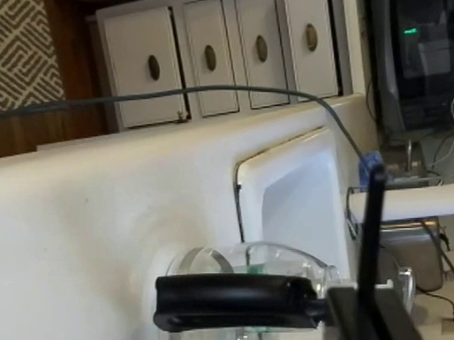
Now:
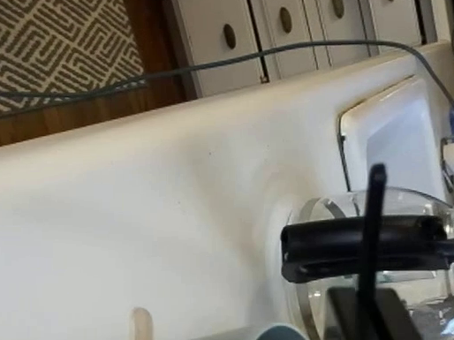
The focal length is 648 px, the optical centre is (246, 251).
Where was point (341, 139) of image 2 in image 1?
[237, 187]
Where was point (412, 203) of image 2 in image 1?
[290, 260]
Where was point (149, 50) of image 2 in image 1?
[71, 73]
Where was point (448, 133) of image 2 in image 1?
[355, 183]
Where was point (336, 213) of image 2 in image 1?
[221, 263]
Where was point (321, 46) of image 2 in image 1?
[244, 87]
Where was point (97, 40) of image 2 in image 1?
[16, 58]
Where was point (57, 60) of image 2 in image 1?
out of view
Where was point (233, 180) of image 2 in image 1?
[111, 227]
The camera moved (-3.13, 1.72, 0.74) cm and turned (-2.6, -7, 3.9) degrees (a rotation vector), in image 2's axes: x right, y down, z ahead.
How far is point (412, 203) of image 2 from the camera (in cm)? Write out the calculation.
Match in image 1: (290, 260)
Lens distortion: small
Corrected for the turn = (290, 260) rotated by (2.6, 7, -3.9) degrees = (370, 225)
Disparity in x = 370 - 412 = -42 px
Pixels from centre = 370 - 246 = 124 px
Depth = (focal length · move right - pixels from centre · move ahead) / disparity = (648 · (-3.13) - 124 · 0.74) / (-42) = (-2028.24 - 91.76) / (-42) = -2120 / (-42) = 50.5 cm
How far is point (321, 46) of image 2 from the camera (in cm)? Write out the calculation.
Match in image 1: (244, 87)
Lens distortion: small
Corrected for the turn = (244, 87) rotated by (2.6, 7, -3.9) degrees = (312, 52)
Disparity in x = 312 - 321 = -9 px, too small to triangulate
Depth by eye ≈ 201.8 cm
